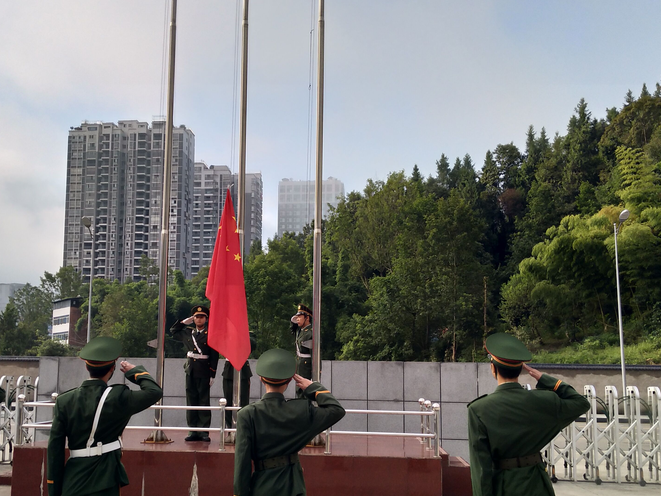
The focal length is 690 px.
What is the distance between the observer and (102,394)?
12.5ft

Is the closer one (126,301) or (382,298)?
(382,298)

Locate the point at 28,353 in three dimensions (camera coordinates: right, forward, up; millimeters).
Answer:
(-26516, 58146, -9274)

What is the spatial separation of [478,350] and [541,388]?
3253 cm

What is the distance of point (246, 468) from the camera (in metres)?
3.63

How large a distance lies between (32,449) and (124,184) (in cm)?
7415

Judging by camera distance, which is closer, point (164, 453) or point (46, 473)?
point (46, 473)

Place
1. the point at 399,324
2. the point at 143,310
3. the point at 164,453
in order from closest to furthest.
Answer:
the point at 164,453, the point at 399,324, the point at 143,310

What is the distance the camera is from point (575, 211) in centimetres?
4665

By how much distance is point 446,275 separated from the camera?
1434 inches

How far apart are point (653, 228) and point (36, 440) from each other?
36.0 meters

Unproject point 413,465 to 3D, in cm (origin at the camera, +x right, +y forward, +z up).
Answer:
(83, 698, -220)

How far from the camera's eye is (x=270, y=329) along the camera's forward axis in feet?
120

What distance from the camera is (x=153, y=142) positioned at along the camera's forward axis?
255 ft

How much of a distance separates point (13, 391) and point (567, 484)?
9.45 meters

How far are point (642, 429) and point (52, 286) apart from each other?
6669cm

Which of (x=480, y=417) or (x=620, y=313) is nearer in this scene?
(x=480, y=417)

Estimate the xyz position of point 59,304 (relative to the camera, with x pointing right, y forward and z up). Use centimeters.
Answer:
(-2686, 6629, -563)

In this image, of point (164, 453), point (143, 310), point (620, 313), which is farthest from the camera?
point (143, 310)

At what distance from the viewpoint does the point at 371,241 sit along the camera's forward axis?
4690cm

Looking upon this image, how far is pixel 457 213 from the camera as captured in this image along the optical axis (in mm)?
40201

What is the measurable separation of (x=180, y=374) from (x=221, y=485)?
502cm

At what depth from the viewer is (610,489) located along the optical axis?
9450 millimetres
